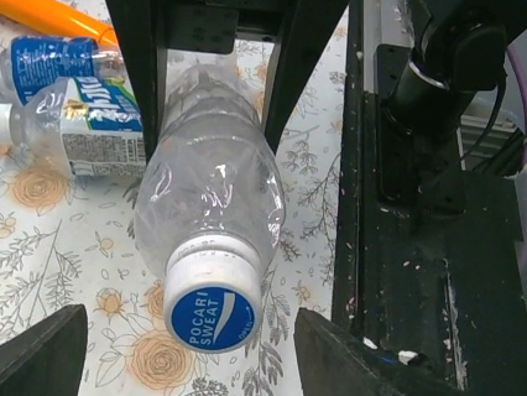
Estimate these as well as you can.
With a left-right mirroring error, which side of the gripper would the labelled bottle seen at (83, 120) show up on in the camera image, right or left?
right
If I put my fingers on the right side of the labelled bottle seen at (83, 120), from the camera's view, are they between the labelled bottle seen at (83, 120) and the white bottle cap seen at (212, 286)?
yes
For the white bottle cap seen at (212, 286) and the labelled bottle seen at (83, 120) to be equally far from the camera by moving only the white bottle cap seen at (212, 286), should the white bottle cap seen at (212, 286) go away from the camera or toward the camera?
away from the camera
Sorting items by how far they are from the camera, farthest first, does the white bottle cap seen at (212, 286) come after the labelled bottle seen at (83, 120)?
yes
